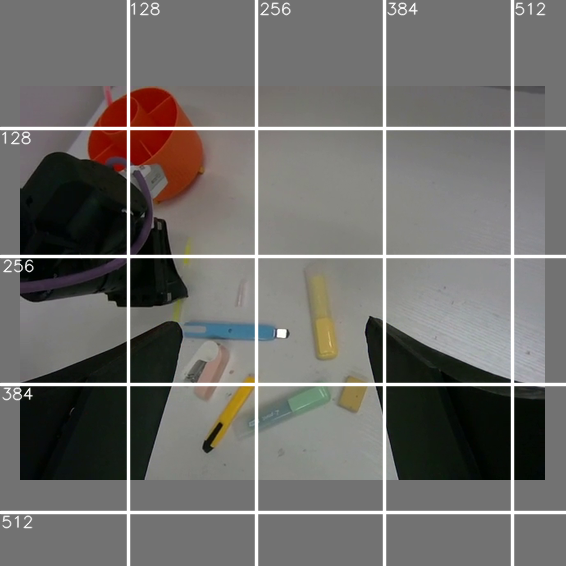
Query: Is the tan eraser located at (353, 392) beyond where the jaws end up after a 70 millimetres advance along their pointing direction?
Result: No.
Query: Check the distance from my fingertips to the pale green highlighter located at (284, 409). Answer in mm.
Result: 250
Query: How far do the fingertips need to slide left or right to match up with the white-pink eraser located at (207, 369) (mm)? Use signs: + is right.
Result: -87
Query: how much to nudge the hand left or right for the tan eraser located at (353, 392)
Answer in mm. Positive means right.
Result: 81
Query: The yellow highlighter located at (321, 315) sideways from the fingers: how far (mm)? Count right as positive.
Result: 51
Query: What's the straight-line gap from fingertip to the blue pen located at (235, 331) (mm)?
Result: 270
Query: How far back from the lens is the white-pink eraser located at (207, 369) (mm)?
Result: 389
